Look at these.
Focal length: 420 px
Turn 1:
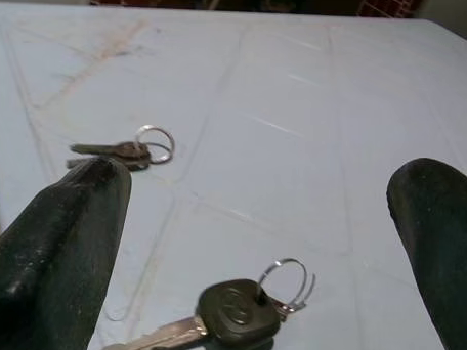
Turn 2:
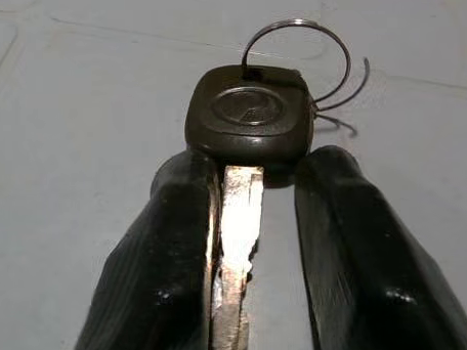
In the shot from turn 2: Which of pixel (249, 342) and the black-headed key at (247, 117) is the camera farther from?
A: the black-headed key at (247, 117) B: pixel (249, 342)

A

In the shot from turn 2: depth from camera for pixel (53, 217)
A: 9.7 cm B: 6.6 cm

A

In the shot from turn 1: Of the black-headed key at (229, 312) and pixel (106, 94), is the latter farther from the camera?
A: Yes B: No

A

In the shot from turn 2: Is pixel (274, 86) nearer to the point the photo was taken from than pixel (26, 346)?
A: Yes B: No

B

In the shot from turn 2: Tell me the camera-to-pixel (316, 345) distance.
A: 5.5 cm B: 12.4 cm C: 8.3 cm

C

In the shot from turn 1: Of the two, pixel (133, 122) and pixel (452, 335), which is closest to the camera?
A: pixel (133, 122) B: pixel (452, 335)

B

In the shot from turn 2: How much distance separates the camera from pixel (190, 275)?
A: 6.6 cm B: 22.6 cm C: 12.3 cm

A

